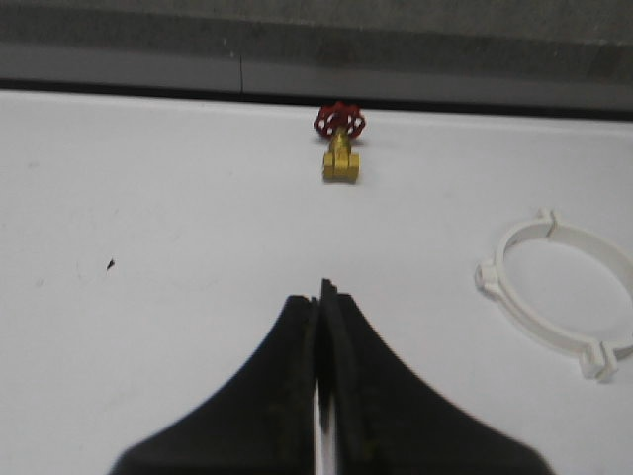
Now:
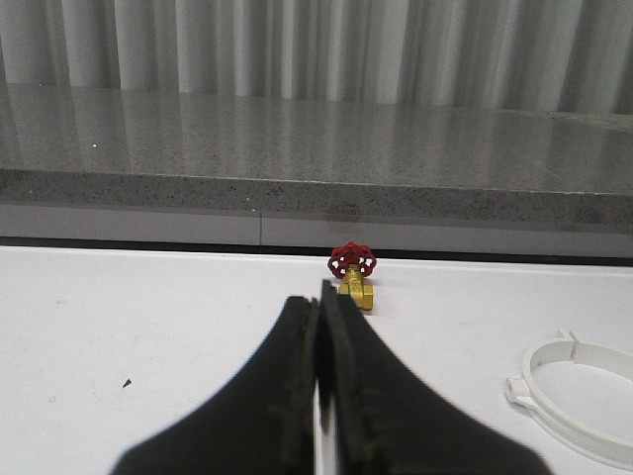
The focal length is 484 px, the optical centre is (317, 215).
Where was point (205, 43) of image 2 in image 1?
out of view
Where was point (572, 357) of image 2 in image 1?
[547, 236]
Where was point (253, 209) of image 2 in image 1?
[232, 53]
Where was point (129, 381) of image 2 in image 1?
[112, 262]
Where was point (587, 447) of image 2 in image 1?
[541, 335]
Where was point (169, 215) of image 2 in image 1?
[135, 56]
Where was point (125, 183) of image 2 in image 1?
[77, 20]
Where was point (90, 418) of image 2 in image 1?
[80, 301]
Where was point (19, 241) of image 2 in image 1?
out of view
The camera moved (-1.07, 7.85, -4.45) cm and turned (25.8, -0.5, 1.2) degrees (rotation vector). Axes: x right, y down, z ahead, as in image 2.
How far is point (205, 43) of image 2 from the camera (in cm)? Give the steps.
In image 1: out of view, so can't triangulate
Estimated depth ≈ 108.3 cm
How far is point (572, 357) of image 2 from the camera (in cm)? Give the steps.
In image 1: (547, 236)
Lens distortion: small
Without the rotation = (547, 236) rotated by (-25.8, 0.5, -1.2) degrees = (586, 470)
Parallax in y = 470 − 357 = 113 px
Pixels from centre = 470 − 215 = 255 px
Depth = (focal length × move down − pixels from centre × move ahead) / parallax = (484 × 7.85 − 255 × (-4.45)) / 113 = (3799.4 − (-1134.75)) / 113 = 4934.15 / 113 = 43.7 cm
